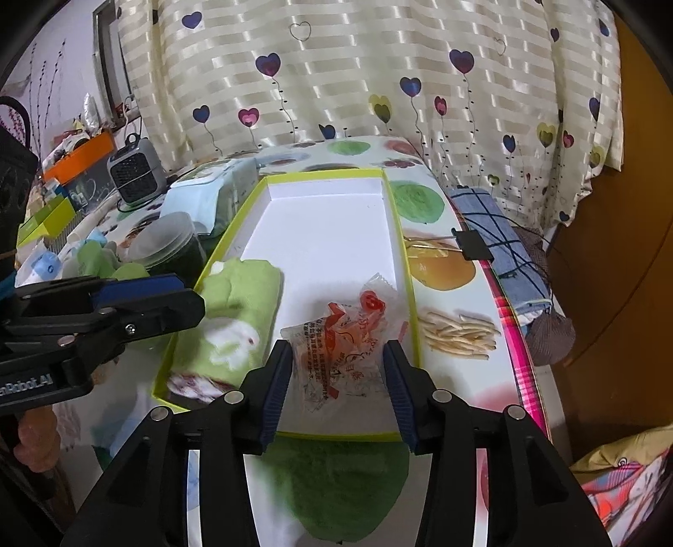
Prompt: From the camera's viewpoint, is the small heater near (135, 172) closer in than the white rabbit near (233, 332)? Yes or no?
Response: no

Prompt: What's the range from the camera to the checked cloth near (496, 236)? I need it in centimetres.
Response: 49.6 centimetres

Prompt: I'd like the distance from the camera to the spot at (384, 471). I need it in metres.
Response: 0.110 metres

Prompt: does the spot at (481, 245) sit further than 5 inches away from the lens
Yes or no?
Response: yes

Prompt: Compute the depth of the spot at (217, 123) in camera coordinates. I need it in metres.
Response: 0.497 metres

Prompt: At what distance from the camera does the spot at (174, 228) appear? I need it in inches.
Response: 7.6 inches

